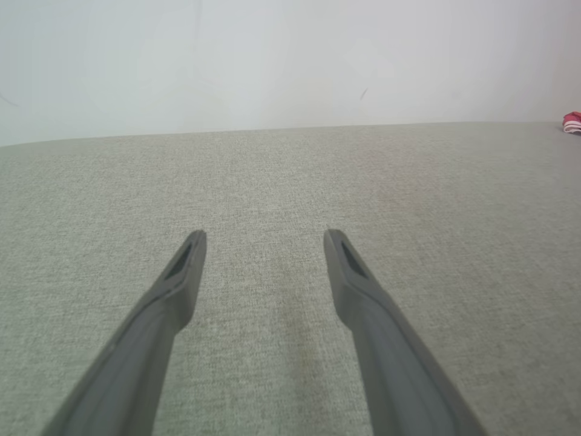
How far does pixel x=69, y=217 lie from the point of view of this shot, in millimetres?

197 millimetres.

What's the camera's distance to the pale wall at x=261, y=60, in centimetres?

47.5 centimetres.

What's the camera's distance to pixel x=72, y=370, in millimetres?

118 millimetres.

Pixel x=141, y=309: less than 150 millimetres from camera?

Yep.

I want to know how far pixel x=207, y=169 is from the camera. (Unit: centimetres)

25.9 centimetres.

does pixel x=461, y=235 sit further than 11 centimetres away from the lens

Yep.

